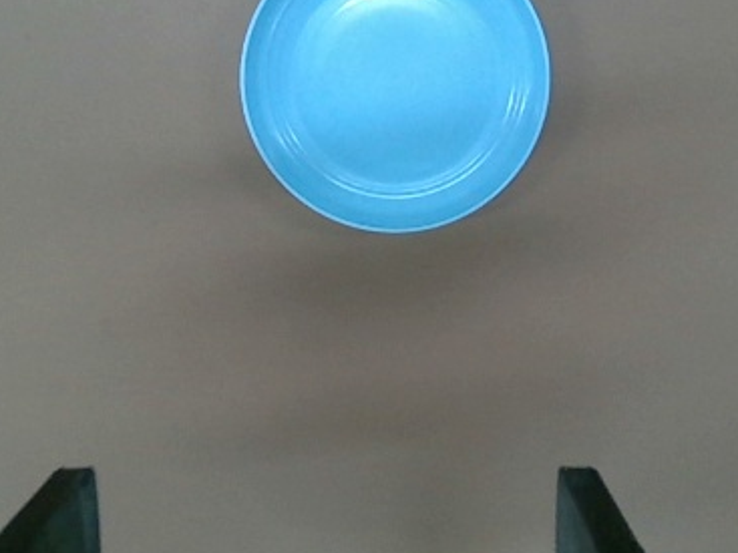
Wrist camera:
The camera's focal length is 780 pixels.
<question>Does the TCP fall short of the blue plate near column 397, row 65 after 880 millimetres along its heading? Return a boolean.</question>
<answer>False</answer>
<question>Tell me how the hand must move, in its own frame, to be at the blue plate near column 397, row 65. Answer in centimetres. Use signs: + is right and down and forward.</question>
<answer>[+2.2, -11.3, +36.0]</answer>
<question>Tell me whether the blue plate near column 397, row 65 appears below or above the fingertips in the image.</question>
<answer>Above</answer>
